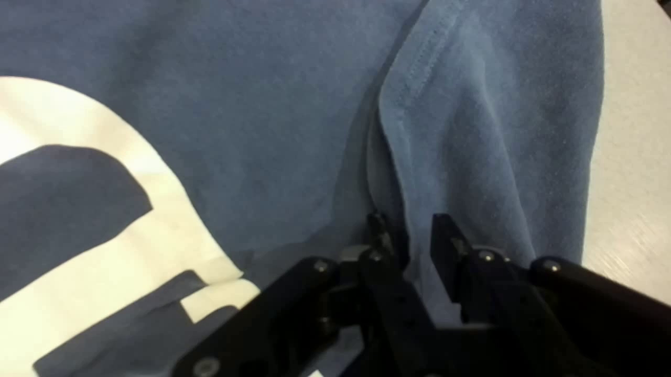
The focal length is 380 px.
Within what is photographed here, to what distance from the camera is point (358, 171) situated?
0.17 m

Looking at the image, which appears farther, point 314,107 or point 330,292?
point 314,107

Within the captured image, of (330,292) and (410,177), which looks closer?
(330,292)

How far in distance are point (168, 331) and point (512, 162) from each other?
172 millimetres

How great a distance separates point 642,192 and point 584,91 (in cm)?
8.4

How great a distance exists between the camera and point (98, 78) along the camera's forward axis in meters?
0.16

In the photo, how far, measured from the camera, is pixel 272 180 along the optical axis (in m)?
0.17

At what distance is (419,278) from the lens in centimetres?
17.0

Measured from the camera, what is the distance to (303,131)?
172mm

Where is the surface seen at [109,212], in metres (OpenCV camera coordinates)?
(-0.095, 0.009, 0.162)

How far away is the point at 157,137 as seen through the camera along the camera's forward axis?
16.3 centimetres

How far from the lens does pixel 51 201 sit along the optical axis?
0.16 m

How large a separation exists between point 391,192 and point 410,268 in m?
0.03

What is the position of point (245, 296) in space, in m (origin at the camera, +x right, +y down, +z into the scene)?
(-0.041, 0.048, 0.172)

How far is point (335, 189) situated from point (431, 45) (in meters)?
0.07

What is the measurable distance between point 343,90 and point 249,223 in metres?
0.07

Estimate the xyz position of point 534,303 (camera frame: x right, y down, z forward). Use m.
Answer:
(0.049, 0.028, 0.095)

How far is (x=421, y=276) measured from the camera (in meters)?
0.17

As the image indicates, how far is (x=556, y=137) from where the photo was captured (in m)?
0.18

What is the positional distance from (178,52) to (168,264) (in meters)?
0.09
